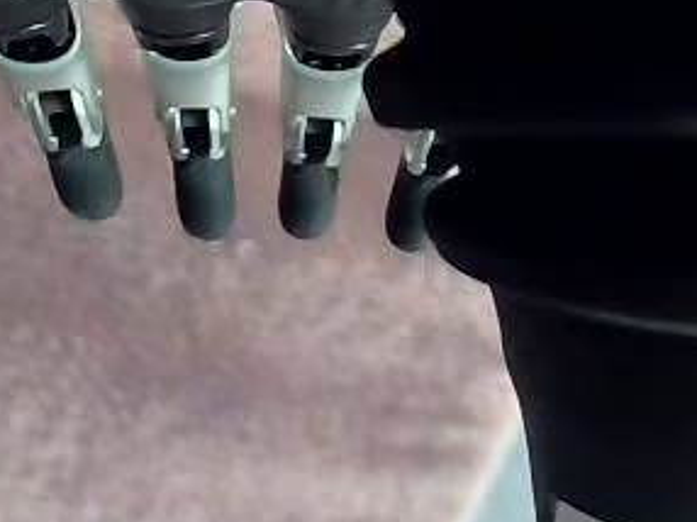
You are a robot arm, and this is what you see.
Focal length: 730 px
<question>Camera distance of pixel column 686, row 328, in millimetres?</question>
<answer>65</answer>
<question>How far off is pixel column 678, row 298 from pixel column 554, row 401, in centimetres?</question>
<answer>2.1</answer>
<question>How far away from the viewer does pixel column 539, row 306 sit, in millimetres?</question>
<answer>75</answer>
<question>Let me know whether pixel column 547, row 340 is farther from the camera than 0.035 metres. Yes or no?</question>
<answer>yes</answer>
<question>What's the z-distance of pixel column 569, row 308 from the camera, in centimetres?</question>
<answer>7.1</answer>
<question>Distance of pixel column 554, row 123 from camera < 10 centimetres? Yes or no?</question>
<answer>yes</answer>
